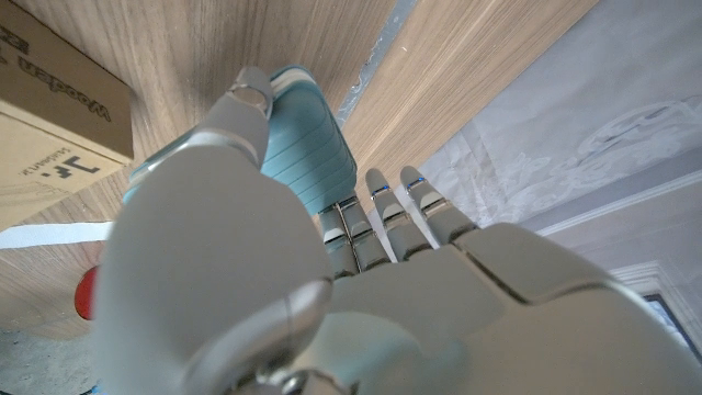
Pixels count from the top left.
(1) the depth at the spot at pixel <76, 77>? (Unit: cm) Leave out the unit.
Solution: 15
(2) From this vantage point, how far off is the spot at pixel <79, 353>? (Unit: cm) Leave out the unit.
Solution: 67
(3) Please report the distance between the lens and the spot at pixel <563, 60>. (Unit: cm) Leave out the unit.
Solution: 33
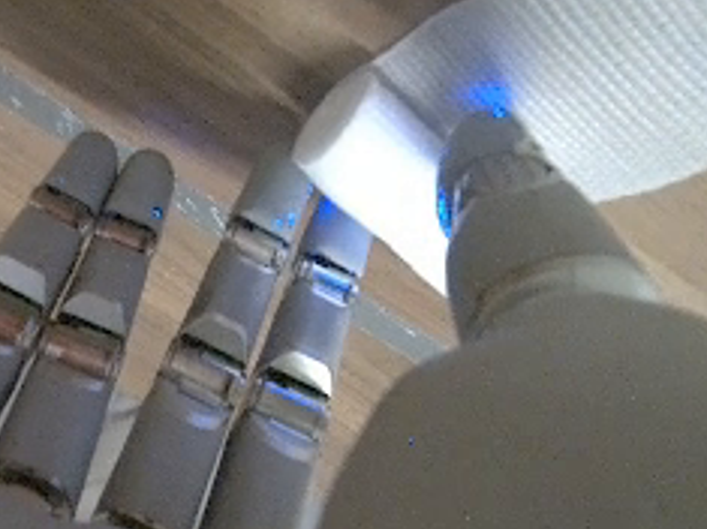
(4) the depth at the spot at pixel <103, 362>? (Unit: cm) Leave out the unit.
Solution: 11
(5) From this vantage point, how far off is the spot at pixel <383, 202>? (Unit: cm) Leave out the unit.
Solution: 15
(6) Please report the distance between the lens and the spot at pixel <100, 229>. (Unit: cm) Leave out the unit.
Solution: 12
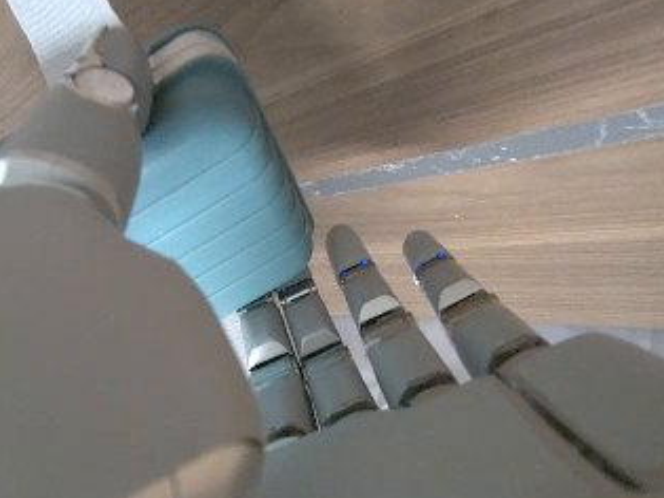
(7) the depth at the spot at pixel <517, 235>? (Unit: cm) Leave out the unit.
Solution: 30
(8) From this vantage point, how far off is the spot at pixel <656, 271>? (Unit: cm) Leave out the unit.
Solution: 31
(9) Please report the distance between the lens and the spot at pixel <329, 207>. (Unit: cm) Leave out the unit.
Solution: 32
